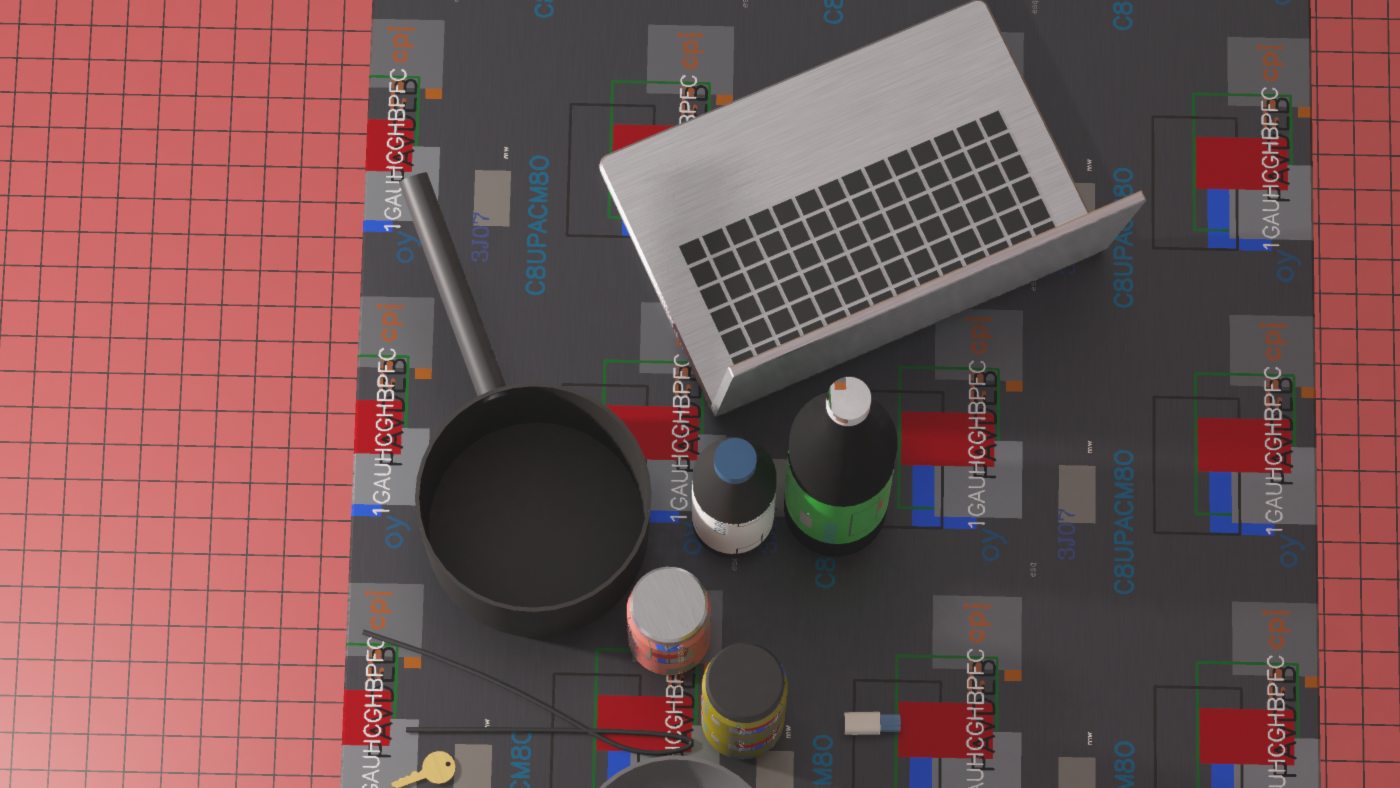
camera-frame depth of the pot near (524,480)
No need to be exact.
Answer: Roughly 12 feet.
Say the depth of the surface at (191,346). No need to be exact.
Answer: It's 15 feet away.
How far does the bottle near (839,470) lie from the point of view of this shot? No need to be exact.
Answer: Close to 11 feet.
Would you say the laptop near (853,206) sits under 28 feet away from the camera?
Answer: yes
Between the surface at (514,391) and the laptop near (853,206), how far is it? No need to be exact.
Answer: Roughly 1 foot in a straight line.
